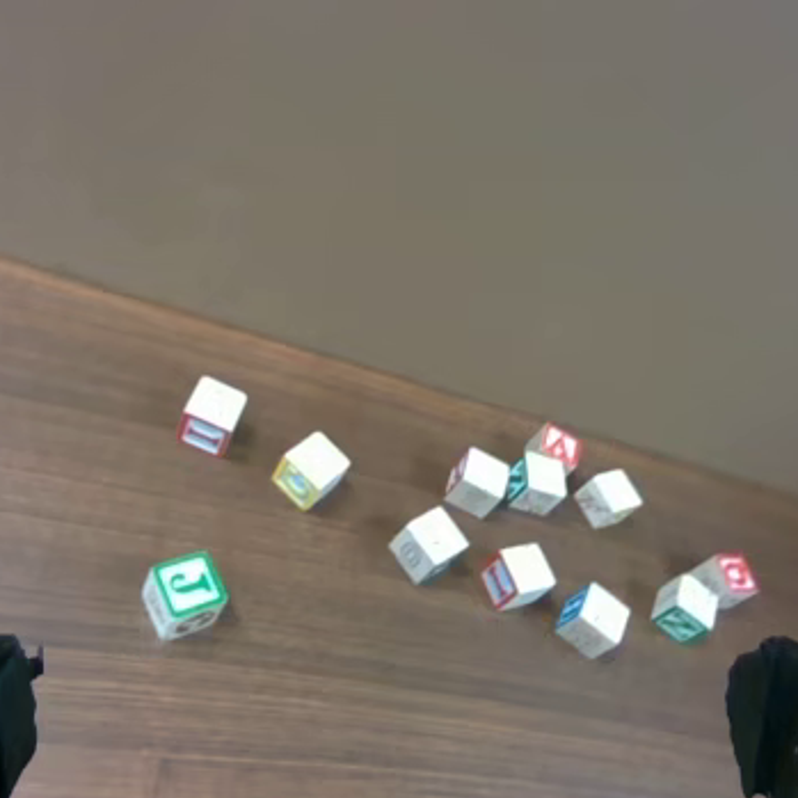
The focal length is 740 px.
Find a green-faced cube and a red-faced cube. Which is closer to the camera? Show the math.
Green-faced cube: pixel (184, 595), depth: about 35.9 cm
Red-faced cube: pixel (216, 403), depth: about 43.5 cm
Comparison: 35.9 < 43.5
Closer to the camera: green-faced cube
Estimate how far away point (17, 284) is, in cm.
46.5
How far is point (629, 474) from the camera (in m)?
0.597
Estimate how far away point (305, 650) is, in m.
0.399
